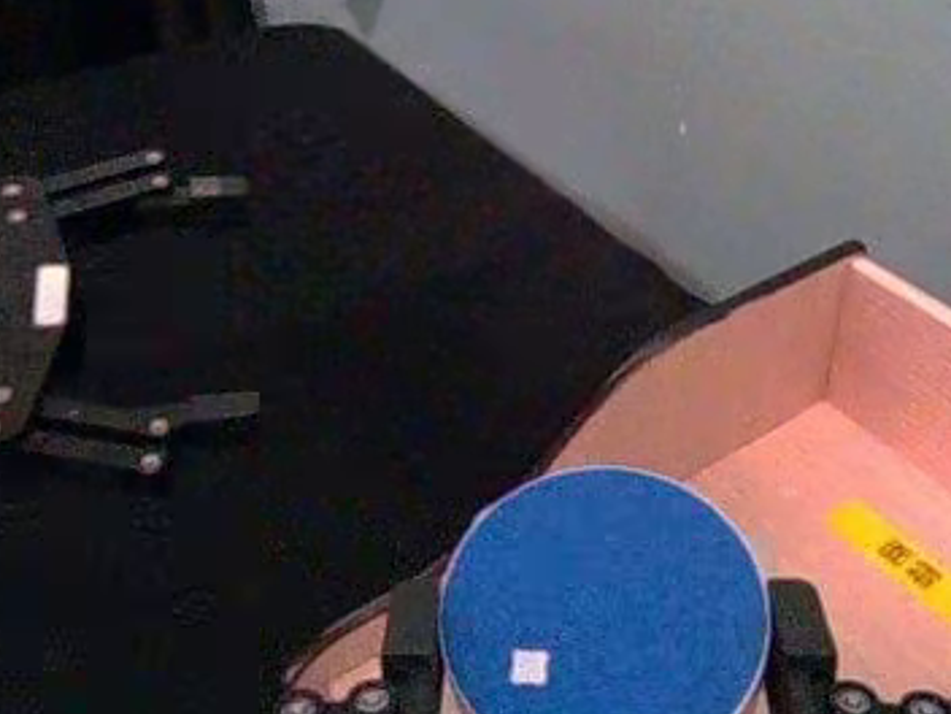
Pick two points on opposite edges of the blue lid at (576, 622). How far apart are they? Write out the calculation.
Physical size ≈ 4.6 cm
Opposite edges: (441, 622), (768, 622)
Size in pixels = 768 - 441 = 327 px
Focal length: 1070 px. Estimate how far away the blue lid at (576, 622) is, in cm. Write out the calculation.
Distance from the camera = focal length × physical size / size in pixels = 1070 × 4.6 / 327 = 15.1 cm
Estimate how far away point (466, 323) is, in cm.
50.4
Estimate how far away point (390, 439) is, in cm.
44.2
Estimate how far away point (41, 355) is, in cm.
28.7
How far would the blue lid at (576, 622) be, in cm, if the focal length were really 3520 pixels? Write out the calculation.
Distance from the camera = focal length × physical size / size in pixels = 3520 × 4.6 / 327 = 49.5 cm
